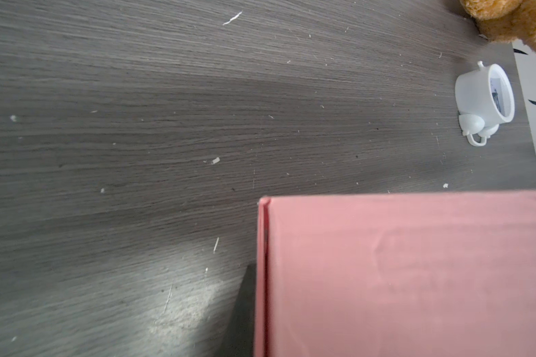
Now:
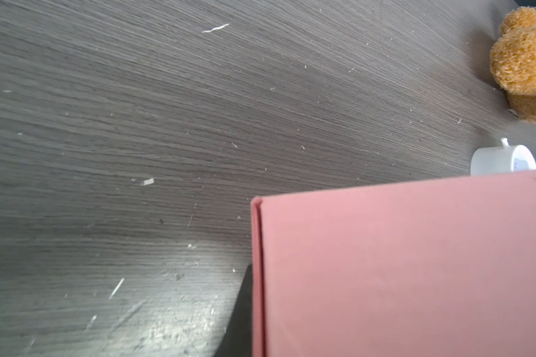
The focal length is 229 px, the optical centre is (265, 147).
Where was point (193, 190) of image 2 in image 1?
[250, 159]
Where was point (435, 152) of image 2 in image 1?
[425, 86]
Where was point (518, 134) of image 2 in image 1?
[490, 55]
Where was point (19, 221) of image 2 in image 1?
[135, 210]
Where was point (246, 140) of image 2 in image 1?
[278, 110]
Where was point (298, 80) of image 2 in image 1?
[306, 49]
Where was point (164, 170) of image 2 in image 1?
[224, 149]
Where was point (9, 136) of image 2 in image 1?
[107, 147]
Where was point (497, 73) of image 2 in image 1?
[466, 4]
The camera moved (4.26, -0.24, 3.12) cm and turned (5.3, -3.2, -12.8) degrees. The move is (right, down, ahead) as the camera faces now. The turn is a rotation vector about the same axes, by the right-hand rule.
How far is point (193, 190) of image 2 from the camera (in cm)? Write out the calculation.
Same point in image 1: (250, 159)
Lens distortion: small
Without the rotation = (250, 159) rotated by (-5.3, 3.2, 12.8) degrees = (258, 178)
Parallax in x = 258 - 193 = 65 px
Pixels from centre = 258 - 265 = -7 px
Depth = (focal length · move right - pixels from centre · move ahead) / parallax = (229 · 4.26 - (-7) · 3.12) / 65 = (975.54 - (-21.84)) / 65 = 997.38 / 65 = 15.3 cm
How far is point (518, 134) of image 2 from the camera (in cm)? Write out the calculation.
Same point in image 1: (490, 55)
Lens distortion: small, but non-square pixels can throw off triangulation
Depth by eye ≈ 40.1 cm
